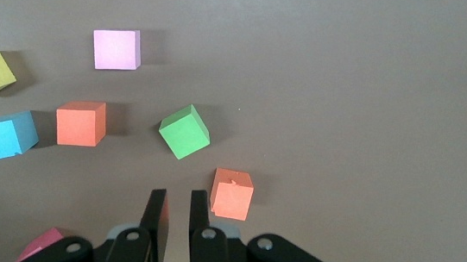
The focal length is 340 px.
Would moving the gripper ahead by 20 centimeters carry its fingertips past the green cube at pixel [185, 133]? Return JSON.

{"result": false}

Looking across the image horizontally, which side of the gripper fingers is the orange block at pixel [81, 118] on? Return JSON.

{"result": "left"}

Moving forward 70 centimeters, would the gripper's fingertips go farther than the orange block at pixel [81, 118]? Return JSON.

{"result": true}

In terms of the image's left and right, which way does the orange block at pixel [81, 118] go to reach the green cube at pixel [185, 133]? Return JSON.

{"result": "right"}

